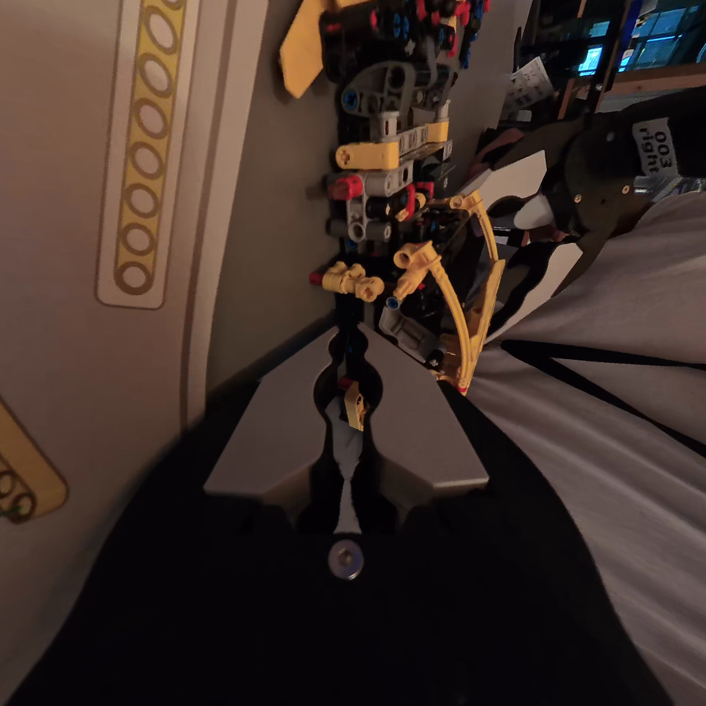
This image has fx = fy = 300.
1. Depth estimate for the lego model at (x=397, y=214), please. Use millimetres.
116 mm, roughly.
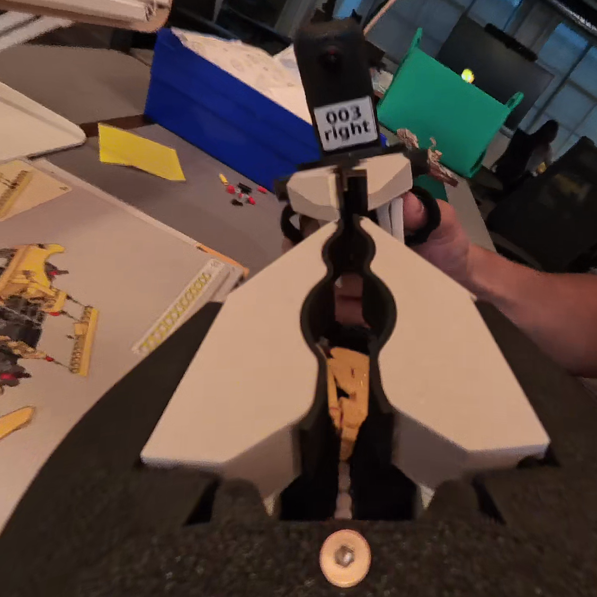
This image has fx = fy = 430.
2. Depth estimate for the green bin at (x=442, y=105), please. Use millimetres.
1290 mm, roughly.
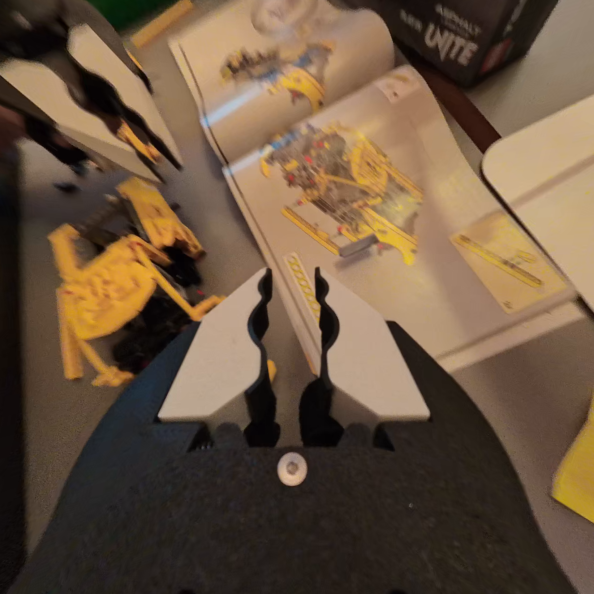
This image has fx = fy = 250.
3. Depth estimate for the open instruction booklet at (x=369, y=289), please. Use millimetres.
209 mm, roughly.
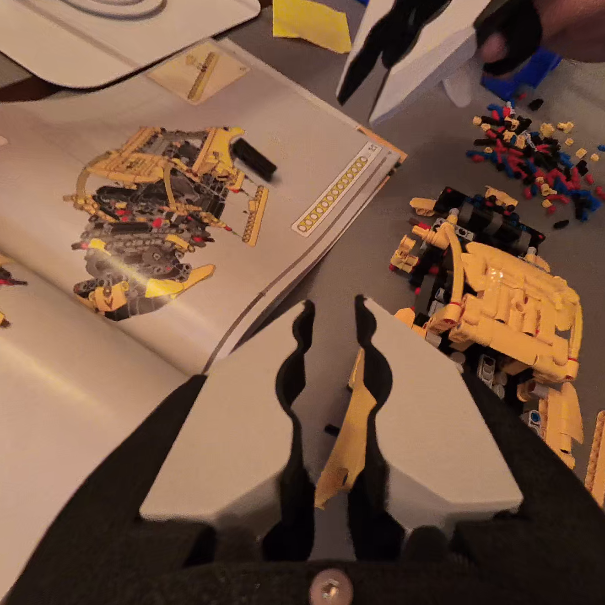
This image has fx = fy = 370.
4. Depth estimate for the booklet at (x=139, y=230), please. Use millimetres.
206 mm, roughly.
